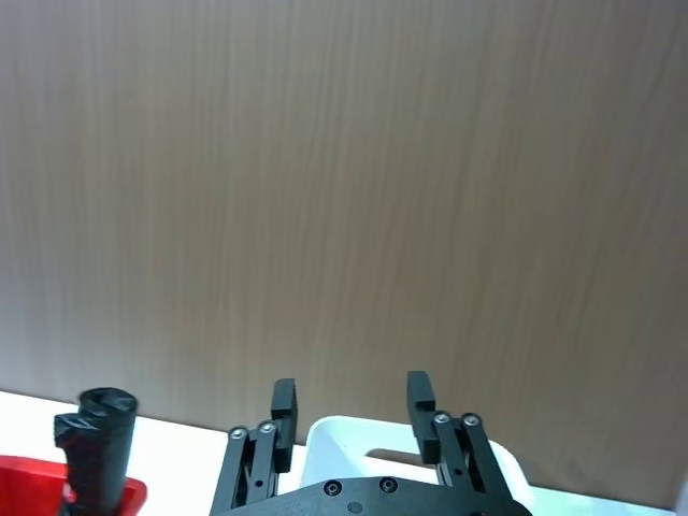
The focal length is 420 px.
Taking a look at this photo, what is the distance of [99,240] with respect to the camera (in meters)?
0.49

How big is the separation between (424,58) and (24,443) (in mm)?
608

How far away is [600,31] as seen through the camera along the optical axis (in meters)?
0.38

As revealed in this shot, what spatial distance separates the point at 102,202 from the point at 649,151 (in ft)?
1.87

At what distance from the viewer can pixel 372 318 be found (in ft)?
1.57

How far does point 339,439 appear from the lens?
1.358 feet

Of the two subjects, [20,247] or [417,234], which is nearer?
[417,234]

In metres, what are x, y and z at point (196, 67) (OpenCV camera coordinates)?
(-0.147, -0.193, 0.424)

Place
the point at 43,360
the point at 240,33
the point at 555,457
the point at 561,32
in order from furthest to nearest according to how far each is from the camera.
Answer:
the point at 43,360, the point at 555,457, the point at 240,33, the point at 561,32

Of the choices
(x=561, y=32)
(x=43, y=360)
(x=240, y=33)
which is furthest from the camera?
(x=43, y=360)

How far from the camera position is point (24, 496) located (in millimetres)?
370

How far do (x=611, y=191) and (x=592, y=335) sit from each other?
156mm

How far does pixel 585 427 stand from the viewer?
488mm

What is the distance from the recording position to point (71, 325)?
526 millimetres

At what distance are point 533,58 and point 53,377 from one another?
26.50 inches

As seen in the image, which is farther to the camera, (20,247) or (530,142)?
(20,247)

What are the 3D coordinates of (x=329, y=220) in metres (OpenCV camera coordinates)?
(-0.013, -0.040, 0.453)

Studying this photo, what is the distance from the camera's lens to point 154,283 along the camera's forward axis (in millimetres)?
497

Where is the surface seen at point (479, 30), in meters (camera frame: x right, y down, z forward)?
(0.127, -0.210, 0.386)

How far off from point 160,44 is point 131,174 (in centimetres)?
13.9

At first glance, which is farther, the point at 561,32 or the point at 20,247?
the point at 20,247

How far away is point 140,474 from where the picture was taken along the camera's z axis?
0.46m

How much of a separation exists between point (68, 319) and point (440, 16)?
1.782ft
